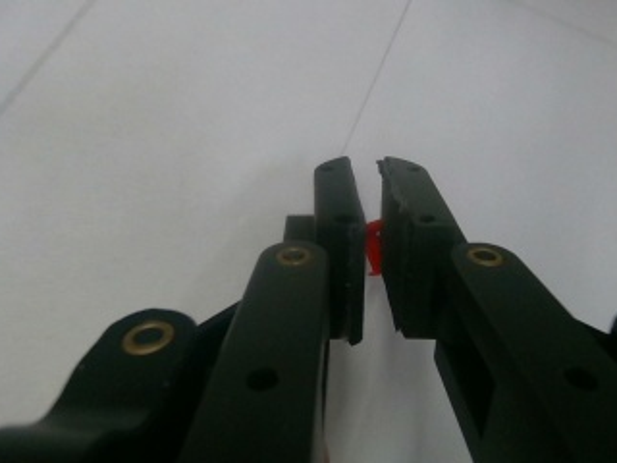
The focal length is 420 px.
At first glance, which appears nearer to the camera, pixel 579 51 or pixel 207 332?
pixel 207 332

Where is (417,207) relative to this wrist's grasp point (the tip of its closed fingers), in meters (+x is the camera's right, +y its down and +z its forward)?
(0.011, -0.001, -0.019)

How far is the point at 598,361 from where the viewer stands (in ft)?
0.171

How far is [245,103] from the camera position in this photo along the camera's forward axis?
5.19 inches

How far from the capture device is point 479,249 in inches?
3.08

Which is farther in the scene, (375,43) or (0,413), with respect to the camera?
(375,43)

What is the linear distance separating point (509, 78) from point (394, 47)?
4.3cm

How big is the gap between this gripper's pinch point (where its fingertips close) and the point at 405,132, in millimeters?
43

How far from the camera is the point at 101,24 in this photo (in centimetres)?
13.6

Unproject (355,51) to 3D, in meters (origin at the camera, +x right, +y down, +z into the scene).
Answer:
(0.016, -0.062, 0.143)

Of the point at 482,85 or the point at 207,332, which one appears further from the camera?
the point at 482,85

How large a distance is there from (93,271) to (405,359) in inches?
3.34

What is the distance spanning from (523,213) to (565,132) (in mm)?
38

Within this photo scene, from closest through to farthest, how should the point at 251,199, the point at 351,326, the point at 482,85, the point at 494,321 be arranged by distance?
the point at 494,321
the point at 351,326
the point at 251,199
the point at 482,85

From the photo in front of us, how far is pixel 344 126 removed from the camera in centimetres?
13.2

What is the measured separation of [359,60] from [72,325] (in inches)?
4.57

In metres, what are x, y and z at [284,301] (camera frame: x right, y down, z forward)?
(-0.004, 0.011, 0.068)

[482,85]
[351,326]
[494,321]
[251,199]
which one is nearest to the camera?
[494,321]

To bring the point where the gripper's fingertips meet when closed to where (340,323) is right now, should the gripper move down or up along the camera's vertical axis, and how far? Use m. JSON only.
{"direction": "down", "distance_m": 0.024}

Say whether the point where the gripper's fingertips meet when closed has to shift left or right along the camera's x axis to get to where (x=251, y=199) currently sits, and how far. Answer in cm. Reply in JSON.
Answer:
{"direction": "left", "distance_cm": 2.8}

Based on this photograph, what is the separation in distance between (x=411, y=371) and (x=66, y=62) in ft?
0.443

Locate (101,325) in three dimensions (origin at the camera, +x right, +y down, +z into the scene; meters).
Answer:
(-0.051, 0.023, 0.107)

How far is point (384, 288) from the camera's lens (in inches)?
4.23

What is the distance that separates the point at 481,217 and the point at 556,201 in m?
0.028

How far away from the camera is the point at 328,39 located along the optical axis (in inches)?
5.63

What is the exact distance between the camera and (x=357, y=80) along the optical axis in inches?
5.46

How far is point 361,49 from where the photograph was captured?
0.143 metres
